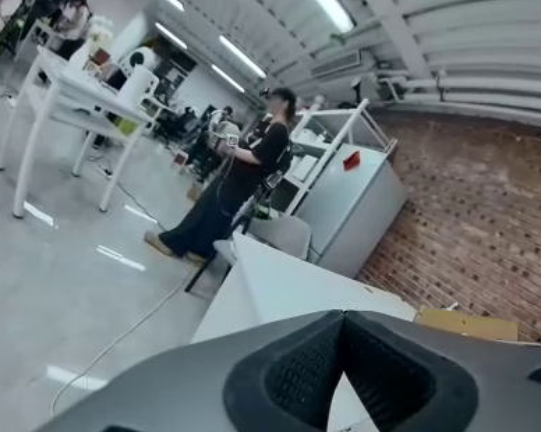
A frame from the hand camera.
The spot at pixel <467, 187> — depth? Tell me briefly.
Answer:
119.3 cm.
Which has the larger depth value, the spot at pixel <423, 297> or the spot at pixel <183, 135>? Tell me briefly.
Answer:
The farther one is the spot at pixel <183, 135>.
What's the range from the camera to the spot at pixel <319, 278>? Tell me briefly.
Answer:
About 80.0 cm from the camera.
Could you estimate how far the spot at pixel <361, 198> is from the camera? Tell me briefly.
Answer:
Around 138.5 cm.
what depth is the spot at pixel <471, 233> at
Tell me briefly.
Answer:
Around 106.4 cm.
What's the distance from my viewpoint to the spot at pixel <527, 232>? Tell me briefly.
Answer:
Depth: 71.0 cm.
